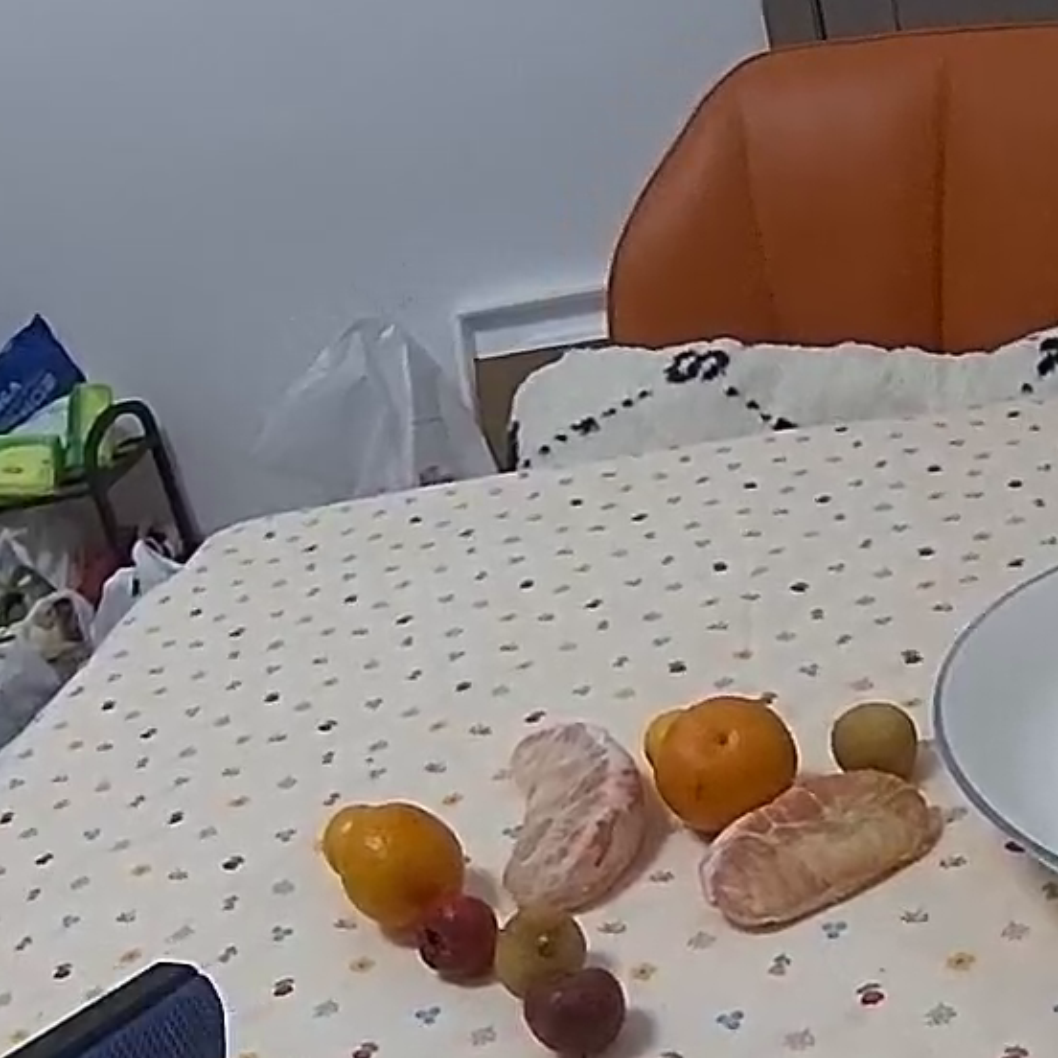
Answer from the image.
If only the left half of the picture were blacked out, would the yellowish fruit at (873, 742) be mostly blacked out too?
No
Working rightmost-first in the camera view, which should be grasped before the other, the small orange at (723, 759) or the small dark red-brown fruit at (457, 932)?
The small orange
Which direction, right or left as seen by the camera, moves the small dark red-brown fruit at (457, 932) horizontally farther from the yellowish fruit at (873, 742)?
Left
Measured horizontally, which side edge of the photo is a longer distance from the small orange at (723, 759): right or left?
Left
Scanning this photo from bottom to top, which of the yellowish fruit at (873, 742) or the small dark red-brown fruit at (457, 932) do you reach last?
The yellowish fruit
